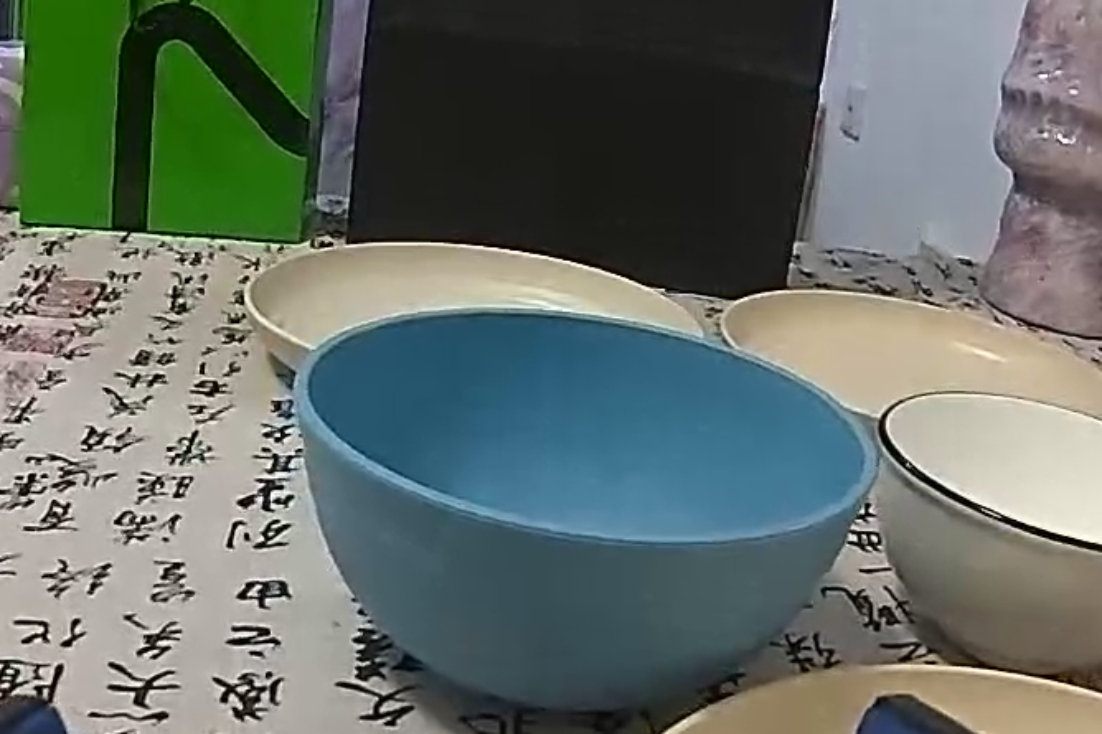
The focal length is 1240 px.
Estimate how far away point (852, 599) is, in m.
0.391
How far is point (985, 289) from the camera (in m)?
0.794
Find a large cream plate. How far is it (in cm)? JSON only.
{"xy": [429, 277], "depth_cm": 63.1}
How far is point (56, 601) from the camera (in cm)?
34.1
